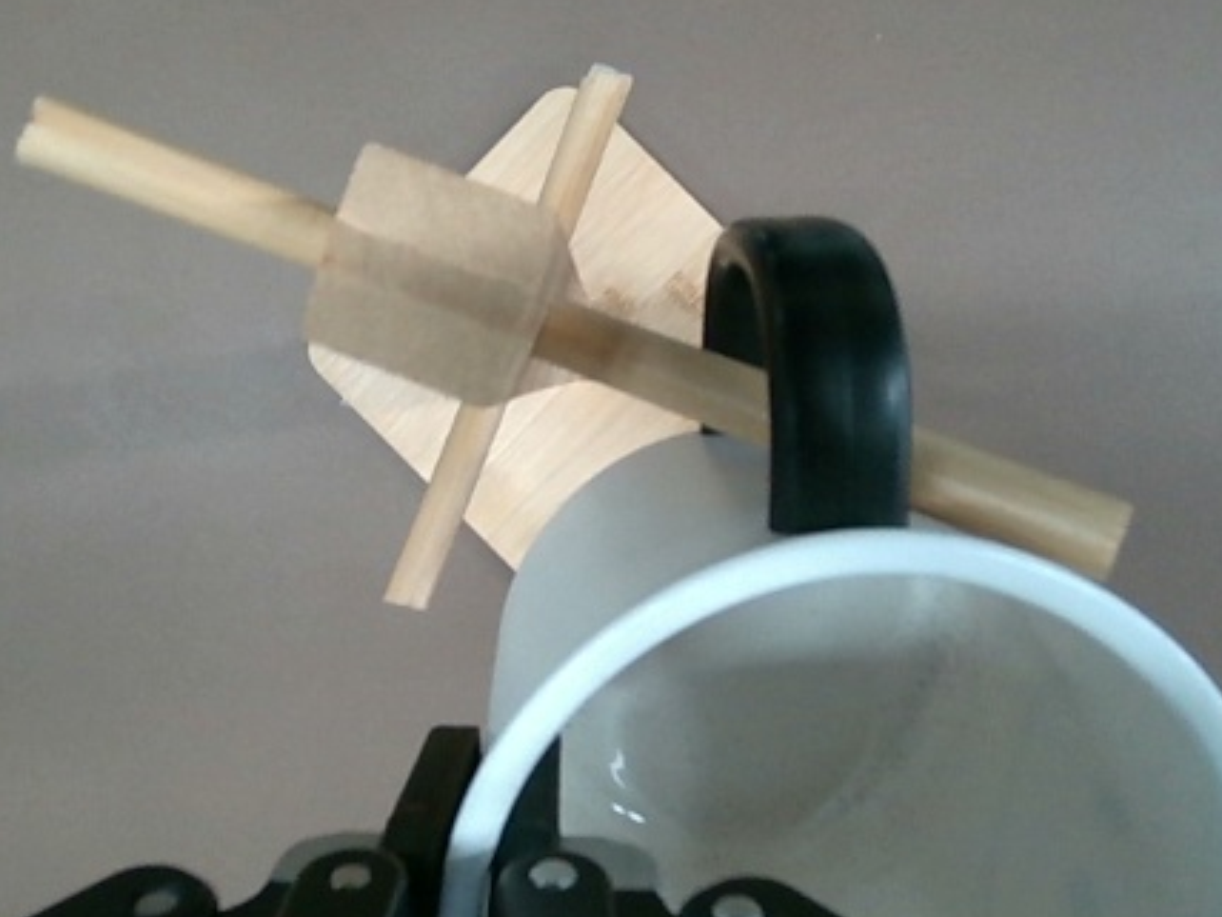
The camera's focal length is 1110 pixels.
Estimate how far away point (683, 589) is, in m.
0.116
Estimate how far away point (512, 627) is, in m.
0.167
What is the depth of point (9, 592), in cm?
49.0
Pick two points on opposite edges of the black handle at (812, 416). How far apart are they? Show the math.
Physical size ≈ 3.7 cm
Endpoints: (795, 219), (823, 529)
Size in the image = √((823 - 795)² + (529 - 219)²) = 311 px
